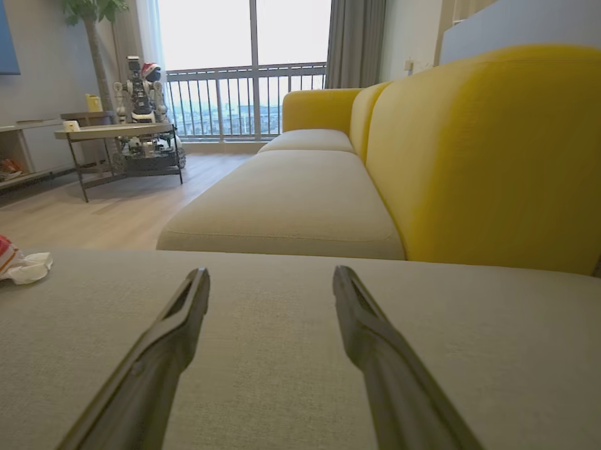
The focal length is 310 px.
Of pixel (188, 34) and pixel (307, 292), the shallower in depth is pixel (307, 292).
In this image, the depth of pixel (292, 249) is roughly 64.4 centimeters.
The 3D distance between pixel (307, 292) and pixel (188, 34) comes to 372.6 centimeters.
